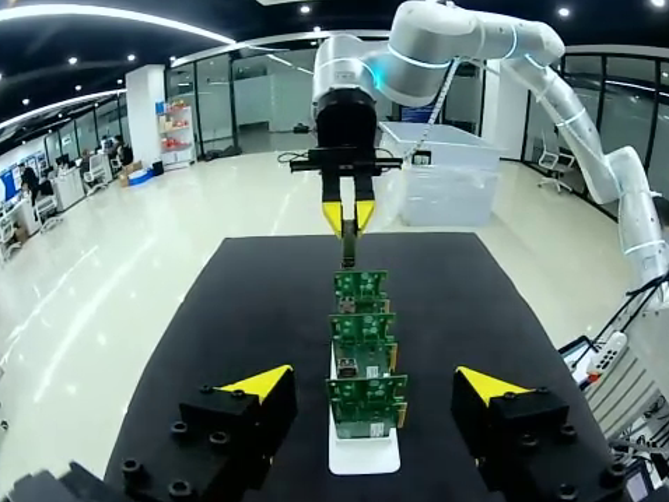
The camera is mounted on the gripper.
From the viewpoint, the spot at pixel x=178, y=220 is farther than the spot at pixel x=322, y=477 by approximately 9.1 ft.
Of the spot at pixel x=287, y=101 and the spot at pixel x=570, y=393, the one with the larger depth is the spot at pixel x=287, y=101.
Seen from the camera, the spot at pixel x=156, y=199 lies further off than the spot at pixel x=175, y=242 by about 4.2 ft.
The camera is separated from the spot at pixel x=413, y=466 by 0.9 ft.
